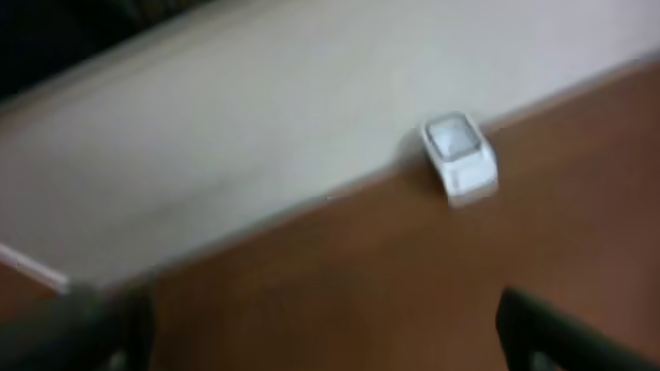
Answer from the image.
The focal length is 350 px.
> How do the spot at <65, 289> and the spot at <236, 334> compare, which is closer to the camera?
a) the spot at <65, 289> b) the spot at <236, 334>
b
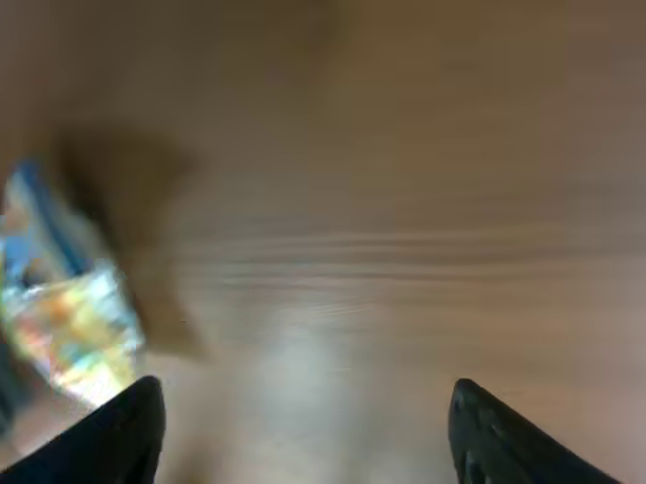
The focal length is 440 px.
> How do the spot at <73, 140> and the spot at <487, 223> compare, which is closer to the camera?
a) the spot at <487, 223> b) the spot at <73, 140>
a
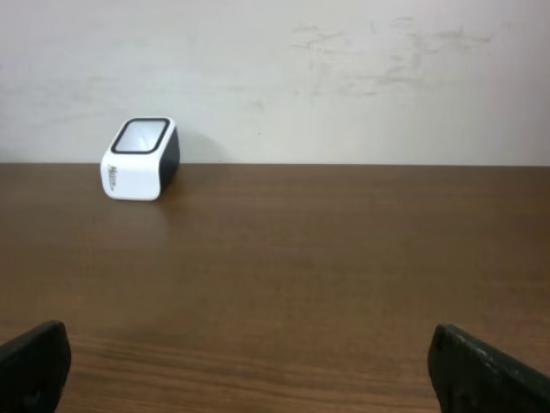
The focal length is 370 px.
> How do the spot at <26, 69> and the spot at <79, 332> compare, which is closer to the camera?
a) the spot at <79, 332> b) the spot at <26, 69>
a
